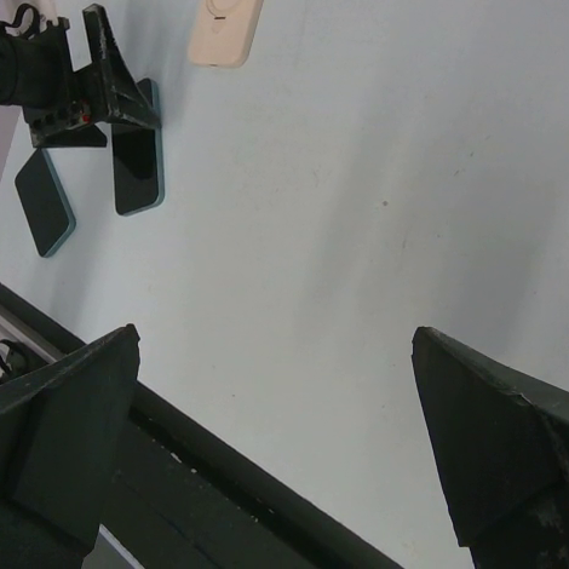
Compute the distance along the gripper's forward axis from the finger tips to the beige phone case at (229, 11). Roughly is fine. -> 0.42 m
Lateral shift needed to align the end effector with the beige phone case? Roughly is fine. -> left: 0.05 m
